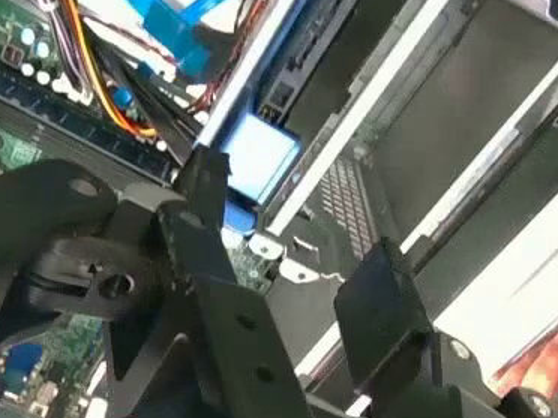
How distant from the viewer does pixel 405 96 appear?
353mm

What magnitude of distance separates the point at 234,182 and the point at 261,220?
2.1cm

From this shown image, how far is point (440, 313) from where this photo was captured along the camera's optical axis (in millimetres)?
216

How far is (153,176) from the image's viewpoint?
0.344 m

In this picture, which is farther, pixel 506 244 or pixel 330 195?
pixel 330 195

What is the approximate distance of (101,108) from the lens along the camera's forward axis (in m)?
0.335

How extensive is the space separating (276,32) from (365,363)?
0.386ft

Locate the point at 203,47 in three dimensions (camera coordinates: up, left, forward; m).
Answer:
(0.040, 0.019, 0.150)

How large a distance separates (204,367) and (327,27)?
0.459ft

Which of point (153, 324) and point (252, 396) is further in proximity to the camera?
point (153, 324)

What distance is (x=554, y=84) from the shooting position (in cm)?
18.4

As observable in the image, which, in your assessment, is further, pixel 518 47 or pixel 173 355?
pixel 518 47

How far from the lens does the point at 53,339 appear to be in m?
0.427

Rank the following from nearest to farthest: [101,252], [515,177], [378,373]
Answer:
[101,252], [378,373], [515,177]

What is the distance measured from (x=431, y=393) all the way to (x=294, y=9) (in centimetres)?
13.5

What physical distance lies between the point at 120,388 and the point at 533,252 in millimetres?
370

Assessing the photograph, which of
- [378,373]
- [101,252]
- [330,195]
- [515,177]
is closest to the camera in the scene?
[101,252]

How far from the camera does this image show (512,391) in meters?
0.114

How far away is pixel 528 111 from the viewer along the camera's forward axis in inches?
7.44

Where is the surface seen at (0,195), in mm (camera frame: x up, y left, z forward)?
(2, 43, 91)

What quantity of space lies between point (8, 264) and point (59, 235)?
0.012 m

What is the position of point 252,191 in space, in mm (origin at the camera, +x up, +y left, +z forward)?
(6, 9, 212)

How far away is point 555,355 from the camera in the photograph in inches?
16.57
